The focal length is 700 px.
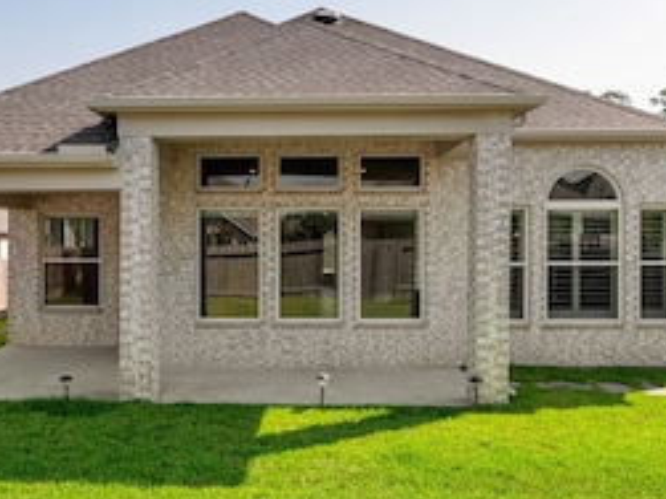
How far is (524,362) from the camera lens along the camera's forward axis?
11788mm

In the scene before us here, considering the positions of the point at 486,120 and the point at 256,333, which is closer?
the point at 486,120

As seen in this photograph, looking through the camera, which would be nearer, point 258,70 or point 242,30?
point 258,70

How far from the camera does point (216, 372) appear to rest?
414 inches

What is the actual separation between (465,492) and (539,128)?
733 centimetres

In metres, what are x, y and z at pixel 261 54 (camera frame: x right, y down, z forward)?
(-1.05, -2.76, 9.80)

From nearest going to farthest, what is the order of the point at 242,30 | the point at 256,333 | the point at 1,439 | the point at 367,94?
the point at 1,439, the point at 367,94, the point at 256,333, the point at 242,30

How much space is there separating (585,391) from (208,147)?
6.51 metres

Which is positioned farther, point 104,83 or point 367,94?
point 104,83

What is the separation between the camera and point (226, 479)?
5.90m

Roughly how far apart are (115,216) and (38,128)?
340cm

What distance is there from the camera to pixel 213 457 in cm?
644

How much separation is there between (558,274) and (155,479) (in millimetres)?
8206

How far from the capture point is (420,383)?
9.92 m

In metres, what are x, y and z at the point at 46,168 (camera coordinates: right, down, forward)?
(-3.81, -1.07, 8.96)

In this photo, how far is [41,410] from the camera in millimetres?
8123

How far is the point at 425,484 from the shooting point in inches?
231

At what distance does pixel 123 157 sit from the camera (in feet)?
27.8

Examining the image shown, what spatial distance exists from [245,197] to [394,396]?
393 centimetres

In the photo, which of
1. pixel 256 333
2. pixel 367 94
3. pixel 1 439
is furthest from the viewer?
pixel 256 333

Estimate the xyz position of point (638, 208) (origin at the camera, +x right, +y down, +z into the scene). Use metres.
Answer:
(4.93, -0.68, 11.84)

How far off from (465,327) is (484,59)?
18.2ft

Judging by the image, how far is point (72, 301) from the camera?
1313 cm
